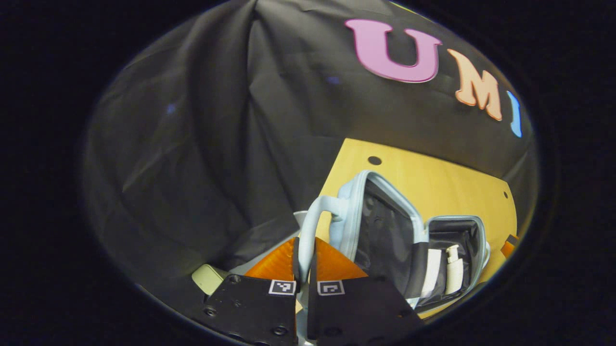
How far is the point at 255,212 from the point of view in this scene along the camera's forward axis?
775 millimetres

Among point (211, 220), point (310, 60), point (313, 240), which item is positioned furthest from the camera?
point (211, 220)

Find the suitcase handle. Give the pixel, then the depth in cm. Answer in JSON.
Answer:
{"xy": [313, 216], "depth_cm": 13.9}

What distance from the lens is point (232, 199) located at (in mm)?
625

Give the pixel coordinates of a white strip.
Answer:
(432, 272)

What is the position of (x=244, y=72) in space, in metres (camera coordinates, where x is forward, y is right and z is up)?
(0.442, -0.253, 0.469)

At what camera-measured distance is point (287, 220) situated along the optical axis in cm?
93.1

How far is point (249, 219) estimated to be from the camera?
755 mm

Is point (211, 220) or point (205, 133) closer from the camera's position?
point (205, 133)

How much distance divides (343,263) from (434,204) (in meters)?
0.462

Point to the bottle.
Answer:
(454, 272)

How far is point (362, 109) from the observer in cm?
52.4

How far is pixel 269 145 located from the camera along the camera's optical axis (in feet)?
2.325

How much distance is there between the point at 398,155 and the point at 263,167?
2.015ft

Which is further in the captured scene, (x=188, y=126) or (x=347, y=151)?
(x=347, y=151)

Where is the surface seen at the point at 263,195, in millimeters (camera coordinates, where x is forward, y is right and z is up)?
(770, -233, -120)

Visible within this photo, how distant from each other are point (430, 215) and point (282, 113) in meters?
0.711

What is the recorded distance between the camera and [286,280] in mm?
66

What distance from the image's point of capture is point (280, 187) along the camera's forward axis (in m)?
0.821

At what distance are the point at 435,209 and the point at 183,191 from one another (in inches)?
32.61
